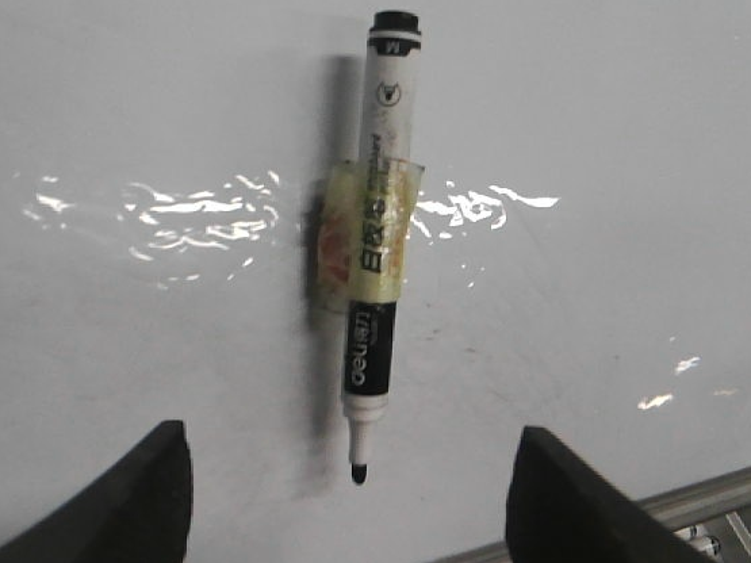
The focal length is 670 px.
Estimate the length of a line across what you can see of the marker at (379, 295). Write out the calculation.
True size: about 13.2 cm
Edges: (364, 481), (402, 12)
Size in the image = sqrt((402 - 364)^2 + (481 - 12)^2) = 471 px
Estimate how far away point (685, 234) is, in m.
0.28
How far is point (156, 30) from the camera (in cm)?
18.0
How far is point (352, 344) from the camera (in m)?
0.18
